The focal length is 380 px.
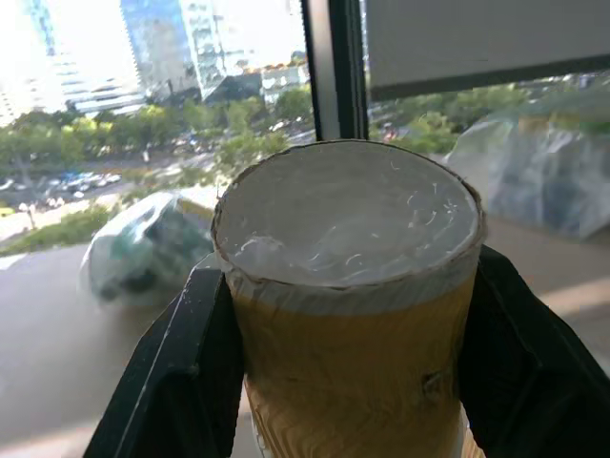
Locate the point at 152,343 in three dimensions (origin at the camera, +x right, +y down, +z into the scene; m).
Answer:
(-0.026, 0.019, 0.063)

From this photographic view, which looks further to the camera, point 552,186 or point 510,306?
point 552,186

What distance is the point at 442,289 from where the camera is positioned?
6.1 cm

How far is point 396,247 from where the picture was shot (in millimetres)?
66

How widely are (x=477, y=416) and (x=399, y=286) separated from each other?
34mm

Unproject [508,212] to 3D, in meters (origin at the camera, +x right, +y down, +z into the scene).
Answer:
(0.246, -0.022, 0.452)

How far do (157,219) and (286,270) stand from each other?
0.316 meters

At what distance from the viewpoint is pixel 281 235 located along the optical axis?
2.91 inches

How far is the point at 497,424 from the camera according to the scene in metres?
0.064

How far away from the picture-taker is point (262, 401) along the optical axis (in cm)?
7.9

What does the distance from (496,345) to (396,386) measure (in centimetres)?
1.9

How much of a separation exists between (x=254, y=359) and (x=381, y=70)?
865mm

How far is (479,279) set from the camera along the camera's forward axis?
7.2cm

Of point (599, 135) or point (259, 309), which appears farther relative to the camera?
point (599, 135)

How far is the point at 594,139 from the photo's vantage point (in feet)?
1.506

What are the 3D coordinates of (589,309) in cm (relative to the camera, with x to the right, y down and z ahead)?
(24.0, 6.7, 31.3)

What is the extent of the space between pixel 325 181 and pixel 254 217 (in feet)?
0.064

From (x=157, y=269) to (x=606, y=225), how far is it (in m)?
0.501

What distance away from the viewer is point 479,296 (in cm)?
7.0

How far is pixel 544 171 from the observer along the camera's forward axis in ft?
1.374
